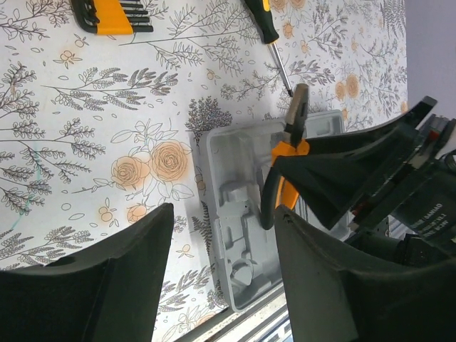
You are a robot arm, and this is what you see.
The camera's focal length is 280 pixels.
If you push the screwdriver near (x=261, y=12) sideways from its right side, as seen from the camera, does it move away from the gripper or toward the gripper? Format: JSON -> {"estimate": "toward the gripper"}
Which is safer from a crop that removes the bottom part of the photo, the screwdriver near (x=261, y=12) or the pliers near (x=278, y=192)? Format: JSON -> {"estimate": "the screwdriver"}
